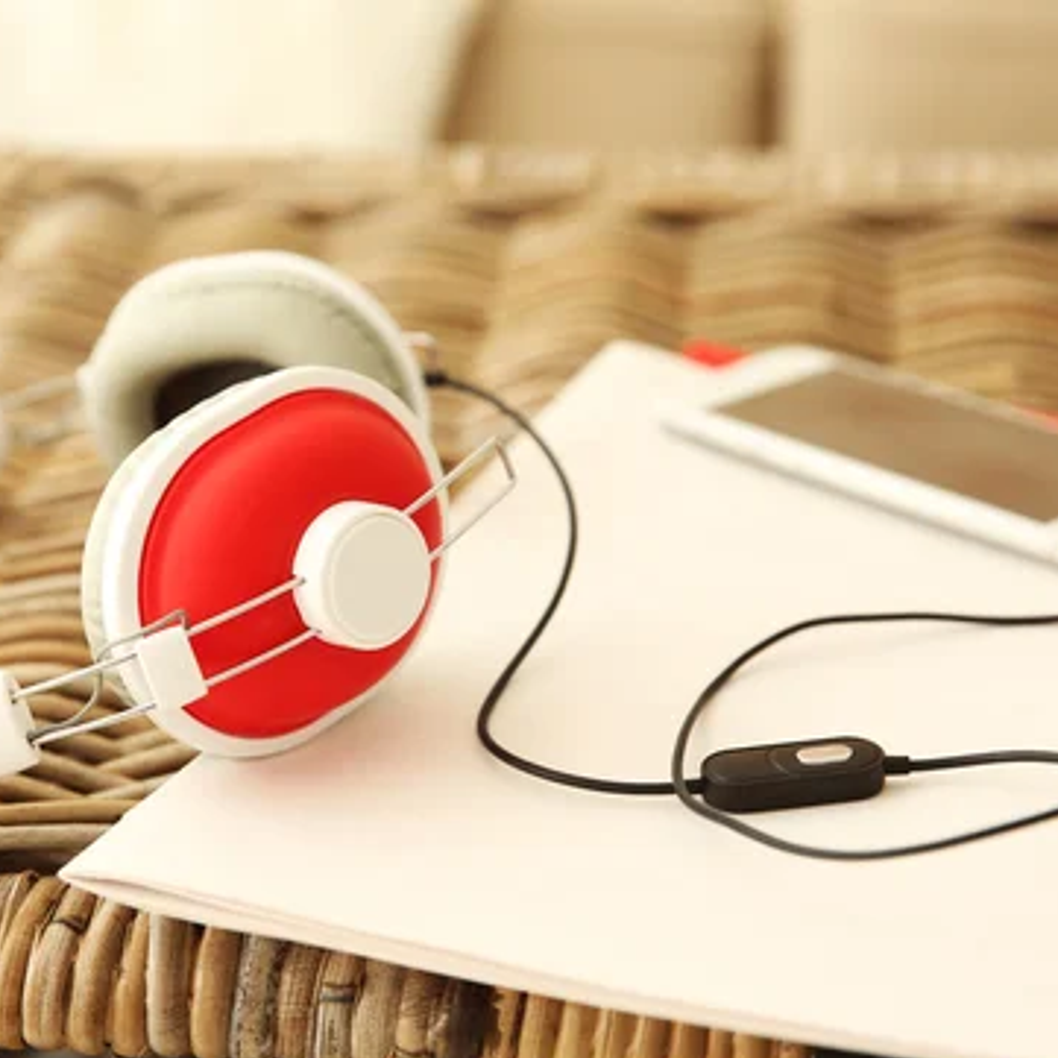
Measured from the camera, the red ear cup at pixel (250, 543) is 21.8 inches away.
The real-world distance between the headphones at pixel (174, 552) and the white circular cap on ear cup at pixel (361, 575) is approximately 1.4 inches.
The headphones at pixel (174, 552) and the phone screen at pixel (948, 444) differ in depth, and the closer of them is the headphones.
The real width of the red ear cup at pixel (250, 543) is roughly 3.0 inches.
